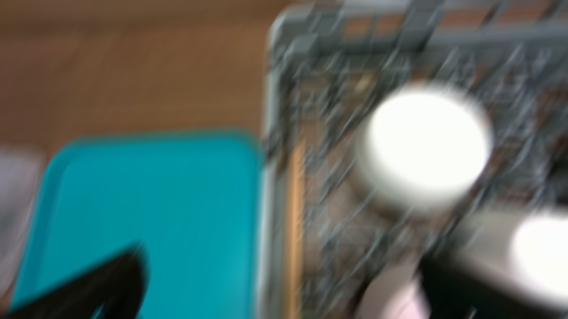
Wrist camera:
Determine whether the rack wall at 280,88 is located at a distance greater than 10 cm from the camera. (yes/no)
yes
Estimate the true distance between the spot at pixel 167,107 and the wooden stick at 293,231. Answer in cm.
It comes to 25.1 cm.
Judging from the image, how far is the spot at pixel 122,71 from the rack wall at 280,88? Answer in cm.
I'd say 29.4 cm.
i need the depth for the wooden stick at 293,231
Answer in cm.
The wooden stick at 293,231 sits about 29.2 cm away.
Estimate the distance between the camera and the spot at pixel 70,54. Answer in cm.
Close to 46.4 cm.
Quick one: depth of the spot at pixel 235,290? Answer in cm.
About 31.3 cm.
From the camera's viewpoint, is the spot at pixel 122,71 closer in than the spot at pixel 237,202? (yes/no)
no
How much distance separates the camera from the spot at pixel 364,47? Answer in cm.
That's 32.7 cm.
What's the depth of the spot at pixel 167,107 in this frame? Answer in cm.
40.3 cm.
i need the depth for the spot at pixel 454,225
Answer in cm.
About 28.2 cm from the camera.
